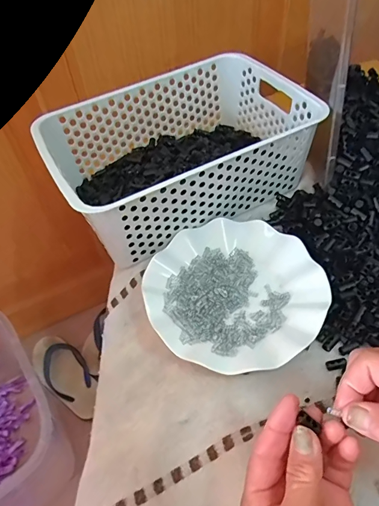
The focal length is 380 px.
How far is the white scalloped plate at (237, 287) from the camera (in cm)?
41.1
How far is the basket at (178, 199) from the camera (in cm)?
48.3
